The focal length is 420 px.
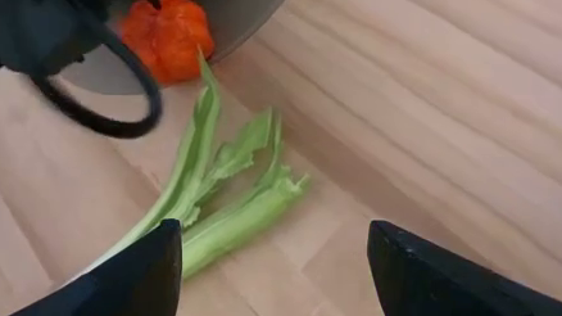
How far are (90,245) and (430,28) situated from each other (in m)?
0.35

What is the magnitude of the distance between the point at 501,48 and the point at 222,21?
0.750ft

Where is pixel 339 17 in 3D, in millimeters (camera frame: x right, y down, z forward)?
(47, -116, 351)

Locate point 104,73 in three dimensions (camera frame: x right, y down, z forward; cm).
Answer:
(-18.5, -8.8, 41.9)

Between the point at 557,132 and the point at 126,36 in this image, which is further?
the point at 126,36

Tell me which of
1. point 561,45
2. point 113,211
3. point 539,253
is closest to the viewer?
point 539,253

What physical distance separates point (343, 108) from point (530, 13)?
142 millimetres

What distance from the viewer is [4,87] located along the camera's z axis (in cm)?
46.8

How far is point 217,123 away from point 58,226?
196 mm

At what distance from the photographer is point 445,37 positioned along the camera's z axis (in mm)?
321

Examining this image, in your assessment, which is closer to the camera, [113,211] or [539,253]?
[539,253]

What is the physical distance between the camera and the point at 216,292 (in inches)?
12.94

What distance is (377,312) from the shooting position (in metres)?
0.29

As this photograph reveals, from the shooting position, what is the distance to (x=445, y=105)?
309 millimetres

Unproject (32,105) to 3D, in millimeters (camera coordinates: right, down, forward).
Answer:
(-281, -59, 445)

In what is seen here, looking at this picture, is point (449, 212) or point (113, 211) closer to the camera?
point (449, 212)

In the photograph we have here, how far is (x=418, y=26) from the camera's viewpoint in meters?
0.33

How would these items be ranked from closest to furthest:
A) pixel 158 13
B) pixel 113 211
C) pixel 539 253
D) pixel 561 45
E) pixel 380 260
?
pixel 380 260, pixel 539 253, pixel 561 45, pixel 158 13, pixel 113 211

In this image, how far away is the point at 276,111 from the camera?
1.145 feet

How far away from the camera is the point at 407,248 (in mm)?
89

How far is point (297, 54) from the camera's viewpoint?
1.164ft

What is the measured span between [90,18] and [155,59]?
0.15m

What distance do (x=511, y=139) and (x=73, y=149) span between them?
0.39 m
